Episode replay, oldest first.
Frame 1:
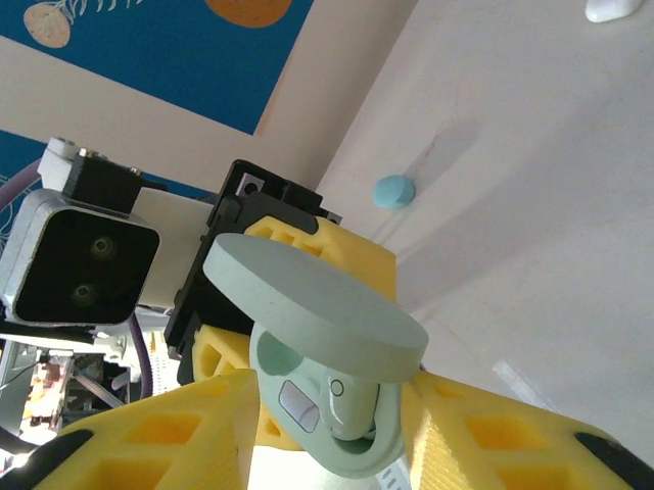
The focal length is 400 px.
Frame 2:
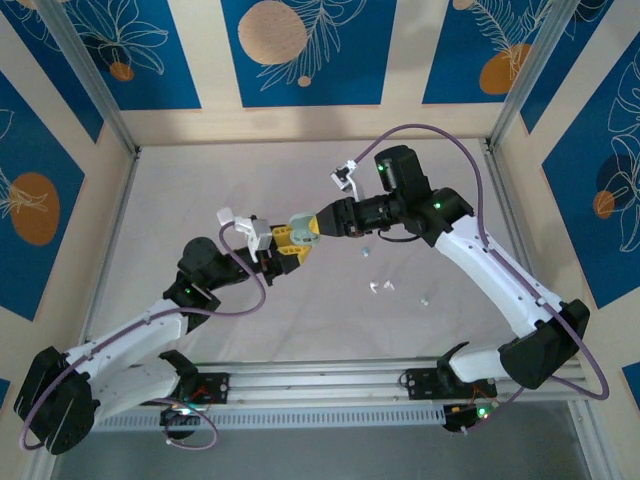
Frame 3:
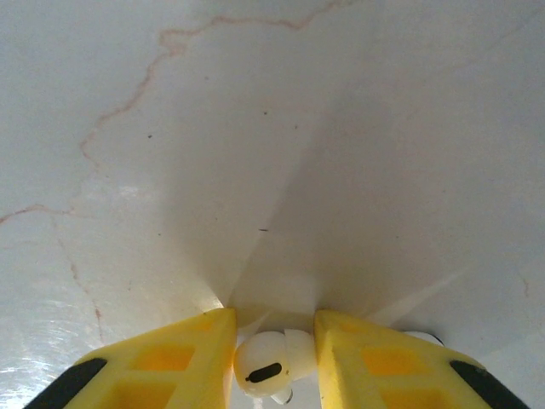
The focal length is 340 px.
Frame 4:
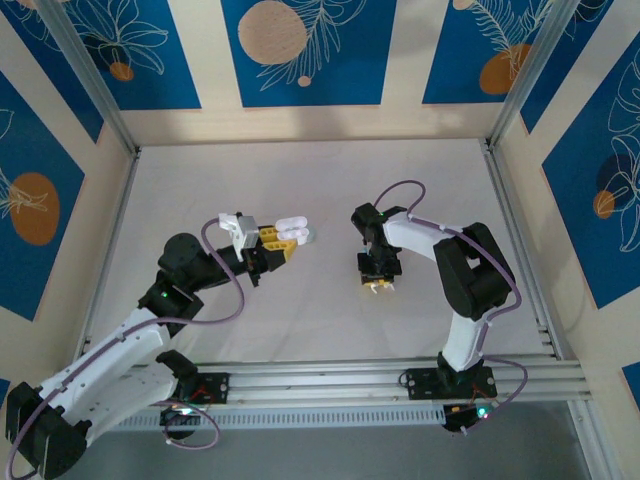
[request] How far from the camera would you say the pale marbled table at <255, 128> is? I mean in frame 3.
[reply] 6.2 centimeters
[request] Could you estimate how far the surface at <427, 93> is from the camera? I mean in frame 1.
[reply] 54.8 centimeters
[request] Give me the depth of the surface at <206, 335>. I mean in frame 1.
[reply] 14.8 centimeters
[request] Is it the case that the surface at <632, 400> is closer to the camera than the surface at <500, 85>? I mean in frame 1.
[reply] yes
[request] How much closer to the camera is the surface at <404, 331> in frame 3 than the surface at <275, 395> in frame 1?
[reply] 2.7 centimeters
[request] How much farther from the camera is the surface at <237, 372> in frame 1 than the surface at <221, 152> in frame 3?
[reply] 2.1 centimeters
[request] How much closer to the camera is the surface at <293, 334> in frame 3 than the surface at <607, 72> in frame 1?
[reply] 27.3 centimeters
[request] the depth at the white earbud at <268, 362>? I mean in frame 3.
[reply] 8.2 centimeters
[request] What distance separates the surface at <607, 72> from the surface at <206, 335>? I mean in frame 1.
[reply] 41.6 centimeters
